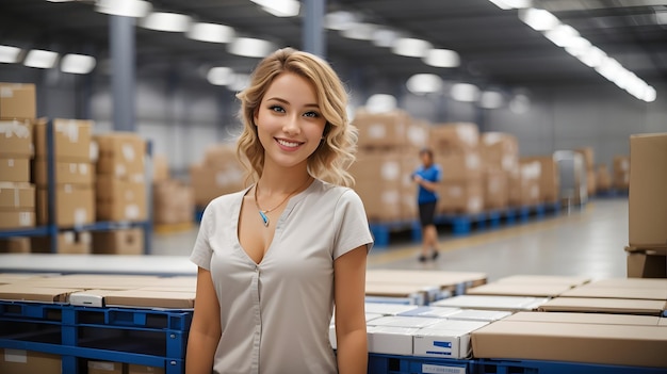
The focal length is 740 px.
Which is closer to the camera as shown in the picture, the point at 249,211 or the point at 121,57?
the point at 249,211

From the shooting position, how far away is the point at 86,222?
892cm

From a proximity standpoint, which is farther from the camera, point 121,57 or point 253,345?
point 121,57

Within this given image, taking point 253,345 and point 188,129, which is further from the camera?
point 188,129

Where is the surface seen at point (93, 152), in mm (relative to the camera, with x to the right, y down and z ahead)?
(-2962, -420, 9164)

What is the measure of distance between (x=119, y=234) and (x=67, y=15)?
7872 millimetres

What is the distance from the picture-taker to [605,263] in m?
9.48

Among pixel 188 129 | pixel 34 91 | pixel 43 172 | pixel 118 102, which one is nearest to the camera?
pixel 34 91

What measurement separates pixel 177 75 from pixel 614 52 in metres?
14.0

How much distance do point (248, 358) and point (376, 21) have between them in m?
16.2

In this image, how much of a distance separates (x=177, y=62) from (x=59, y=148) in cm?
1627

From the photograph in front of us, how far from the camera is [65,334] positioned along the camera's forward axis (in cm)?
321

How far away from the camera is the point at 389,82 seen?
1158 inches

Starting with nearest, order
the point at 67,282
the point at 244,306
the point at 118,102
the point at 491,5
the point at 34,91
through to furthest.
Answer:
the point at 244,306 → the point at 67,282 → the point at 34,91 → the point at 118,102 → the point at 491,5

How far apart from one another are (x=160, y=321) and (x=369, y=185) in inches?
370

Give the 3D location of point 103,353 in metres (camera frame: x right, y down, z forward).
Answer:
(-0.96, 0.69, 3.10)

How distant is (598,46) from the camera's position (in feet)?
67.9

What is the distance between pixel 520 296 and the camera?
3.90 metres

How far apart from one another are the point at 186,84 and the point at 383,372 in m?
24.6

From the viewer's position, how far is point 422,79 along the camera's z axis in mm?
27375

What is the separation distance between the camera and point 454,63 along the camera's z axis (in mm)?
23578

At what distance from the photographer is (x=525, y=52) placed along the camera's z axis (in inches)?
904

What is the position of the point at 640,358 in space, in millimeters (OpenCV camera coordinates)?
(991, 553, 2396)
